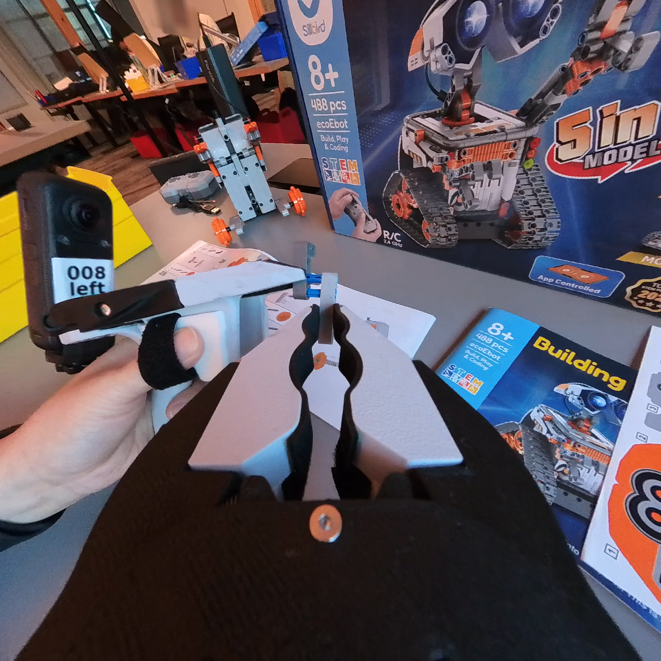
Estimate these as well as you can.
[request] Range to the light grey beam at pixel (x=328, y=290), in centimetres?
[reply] 14.7 centimetres
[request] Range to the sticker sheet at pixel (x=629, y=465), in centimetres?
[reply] 14.7 centimetres
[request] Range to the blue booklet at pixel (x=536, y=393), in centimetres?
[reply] 17.9 centimetres
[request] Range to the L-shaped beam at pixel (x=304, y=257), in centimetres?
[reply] 14.8 centimetres
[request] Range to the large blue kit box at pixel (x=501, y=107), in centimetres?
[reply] 16.9 centimetres
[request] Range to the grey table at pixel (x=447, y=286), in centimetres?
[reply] 25.9 centimetres
